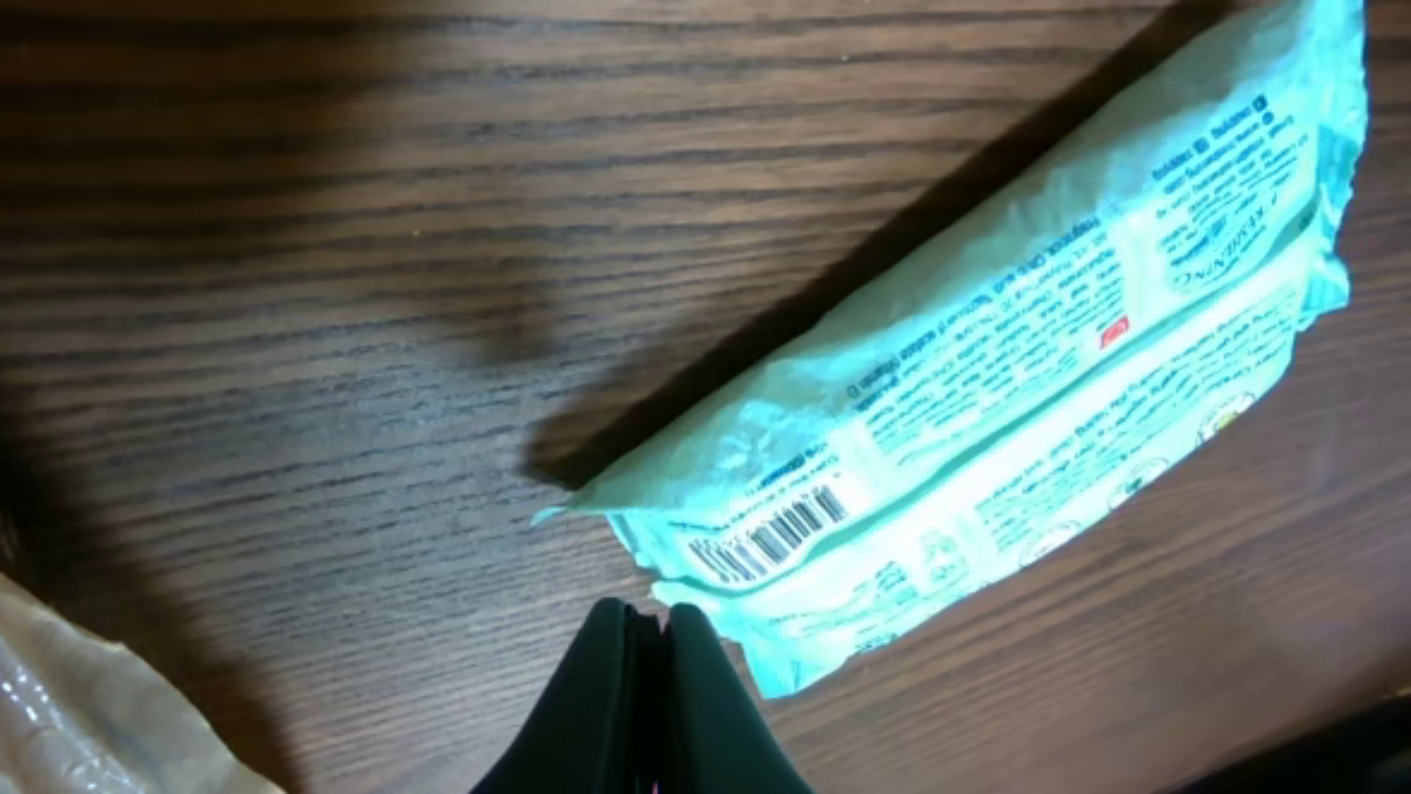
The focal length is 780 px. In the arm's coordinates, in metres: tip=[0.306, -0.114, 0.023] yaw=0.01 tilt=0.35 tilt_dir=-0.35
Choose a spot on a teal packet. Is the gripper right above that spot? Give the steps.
Teal packet: pixel (1018, 375)
Spot straight below the gripper: (576, 485)
Offset right in the image ≈ 0.060 m
Offset up in the image ≈ 0.019 m
Image right, in the arm's axes = (cos(yaw), sin(yaw)) = (cos(0.01), sin(0.01)) = (1.000, 0.010)
Image up, in the arm's axes = (-sin(yaw), cos(yaw)) = (-0.010, 1.000)
Move = offset right × image right + offset up × image up = 0.060 × (1.000, 0.010) + 0.019 × (-0.010, 1.000) = (0.060, 0.020) m
New position = tip + move = (0.306, -0.114) + (0.060, 0.020) = (0.366, -0.094) m
Distance to move = √(0.060² + 0.020²) = 0.063 m
Lined up (within 0.02 m)? 0.063 ≥ 0.02, so no
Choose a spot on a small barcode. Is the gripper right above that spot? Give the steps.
Small barcode: pixel (742, 557)
Spot straight below the gripper: (576, 485)
Offset right in the image ≈ 0.022 m
Offset up in the image ≈ -0.007 m
Image right, in the arm's axes = (cos(yaw), sin(yaw)) = (cos(0.01), sin(0.01)) = (1.000, 0.010)
Image up, in the arm's axes = (-sin(yaw), cos(yaw)) = (-0.010, 1.000)
Move = offset right × image right + offset up × image up = 0.022 × (1.000, 0.010) + (-0.007) × (-0.010, 1.000) = (0.022, -0.007) m
New position = tip + move = (0.306, -0.114) + (0.022, -0.007) = (0.328, -0.121) m
Distance to move = √(0.022² + (-0.007)²) = 0.023 m
Lined up (within 0.02 m)? 0.023 ≥ 0.02, so no
